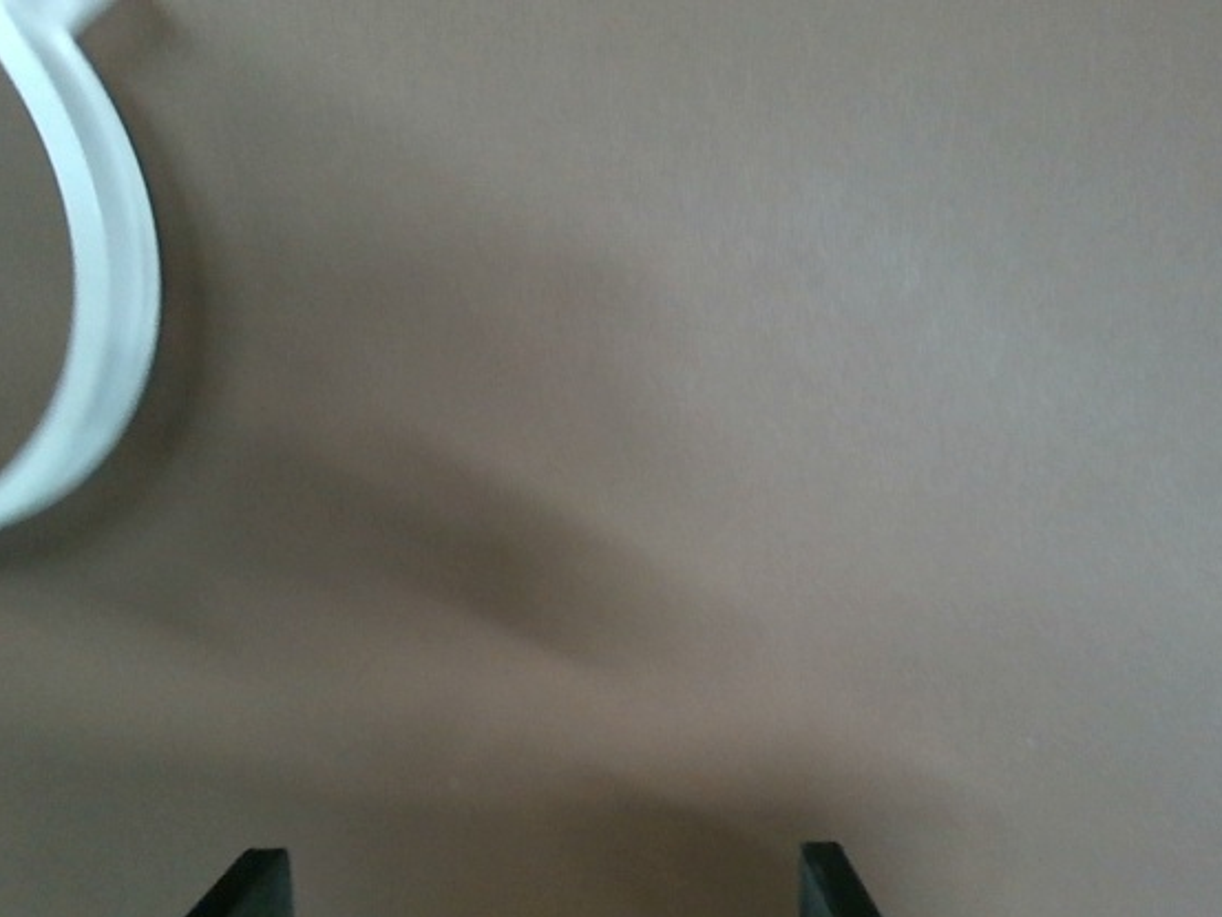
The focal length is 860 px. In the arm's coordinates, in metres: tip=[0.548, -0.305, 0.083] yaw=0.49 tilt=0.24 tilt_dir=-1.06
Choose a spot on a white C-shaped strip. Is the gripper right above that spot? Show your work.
White C-shaped strip: pixel (29, 34)
Spot straight below the gripper: (564, 659)
Error right in the image ≈ -0.111 m
Error up in the image ≈ 0.159 m
Image right, in the arm's axes = (cos(yaw), sin(yaw)) = (cos(0.49), sin(0.49)) = (0.882, 0.471)
Image up, in the arm's axes = (-sin(yaw), cos(yaw)) = (-0.471, 0.882)
Move = error right · image right + error up · image up = -0.111 · (0.882, 0.471) + 0.159 · (-0.471, 0.882) = (-0.173, 0.088) m
New position = tip + move = (0.548, -0.305) + (-0.173, 0.088) = (0.375, -0.217) m
Length of the move = √((-0.173)² + 0.088²) = 0.194 m
Lined up (within 0.02 m)? 0.194 ≥ 0.02, so no
